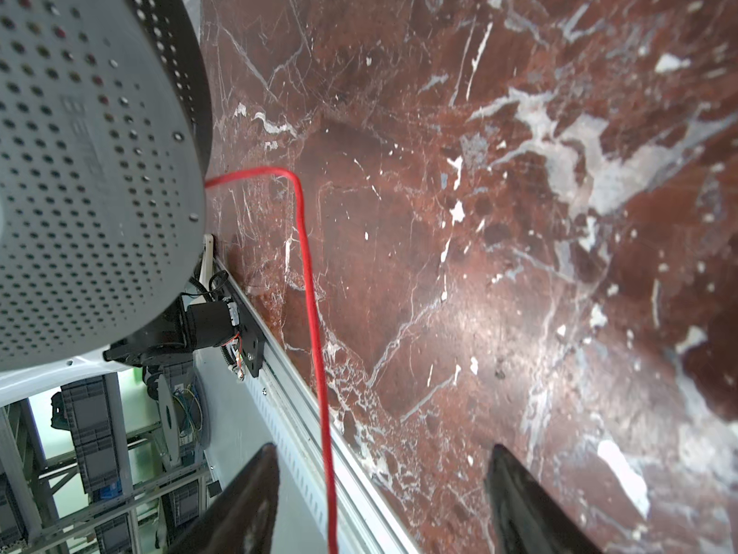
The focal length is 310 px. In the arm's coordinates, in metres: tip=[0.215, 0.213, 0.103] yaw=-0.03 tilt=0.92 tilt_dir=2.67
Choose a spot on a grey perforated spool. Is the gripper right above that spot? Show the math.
Grey perforated spool: at (81, 110)
Where the gripper would land: (523, 370)
Offset right in the picture ≈ -0.058 m
Offset up in the picture ≈ 0.095 m
Picture right, in the arm's axes = (cos(yaw), sin(yaw)) = (cos(-0.03), sin(-0.03)) = (1.000, -0.030)
Picture up, in the arm's axes = (-sin(yaw), cos(yaw)) = (0.030, 1.000)
Move = offset right × picture right + offset up × picture up = -0.058 × (1.000, -0.030) + 0.095 × (0.030, 1.000) = (-0.055, 0.097) m
Goal = tip + move = (0.215, 0.213) + (-0.055, 0.097) = (0.160, 0.310) m
Length of the move = √((-0.055)² + 0.097²) = 0.112 m
Lined up (within 0.02 m)? 0.112 ≥ 0.02, so no
